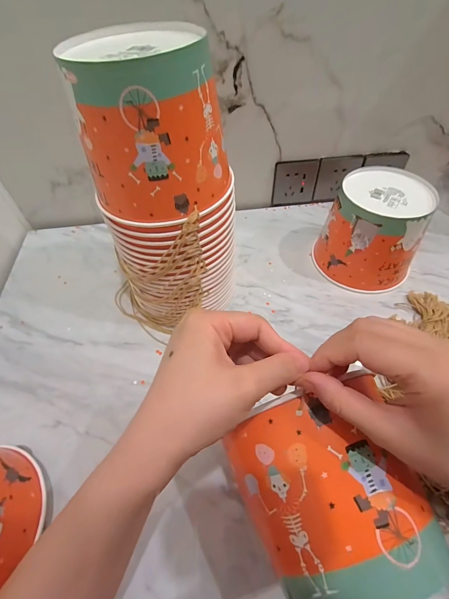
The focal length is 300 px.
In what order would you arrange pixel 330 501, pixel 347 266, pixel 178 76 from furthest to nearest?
pixel 347 266
pixel 178 76
pixel 330 501

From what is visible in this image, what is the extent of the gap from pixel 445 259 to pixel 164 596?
2.038 feet

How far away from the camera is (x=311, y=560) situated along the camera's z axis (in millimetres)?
202

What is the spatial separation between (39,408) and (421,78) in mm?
757

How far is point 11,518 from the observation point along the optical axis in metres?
0.274

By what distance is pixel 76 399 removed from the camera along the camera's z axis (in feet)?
1.303

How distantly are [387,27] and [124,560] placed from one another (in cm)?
69.2

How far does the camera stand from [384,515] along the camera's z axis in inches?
7.86

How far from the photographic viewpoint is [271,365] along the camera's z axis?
0.188 m

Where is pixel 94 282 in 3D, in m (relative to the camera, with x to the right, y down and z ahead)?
(-0.226, -0.029, 0.521)

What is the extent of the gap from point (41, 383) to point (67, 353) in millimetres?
49

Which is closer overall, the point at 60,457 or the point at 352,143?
the point at 60,457

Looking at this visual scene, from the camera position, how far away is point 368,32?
0.435m

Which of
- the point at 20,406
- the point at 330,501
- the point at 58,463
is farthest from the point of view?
the point at 20,406

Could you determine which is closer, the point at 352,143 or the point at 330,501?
the point at 330,501

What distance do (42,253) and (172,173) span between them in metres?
0.407

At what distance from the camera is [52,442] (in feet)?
1.206

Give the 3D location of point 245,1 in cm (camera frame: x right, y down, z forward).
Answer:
(2.7, -39.2, 39.4)

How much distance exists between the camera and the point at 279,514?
0.219 meters

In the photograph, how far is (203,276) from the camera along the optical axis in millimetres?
383

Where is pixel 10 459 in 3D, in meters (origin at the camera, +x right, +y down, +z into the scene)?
(-0.222, 0.167, 0.312)

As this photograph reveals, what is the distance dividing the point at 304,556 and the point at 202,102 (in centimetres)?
35.9

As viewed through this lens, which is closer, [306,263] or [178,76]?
[178,76]
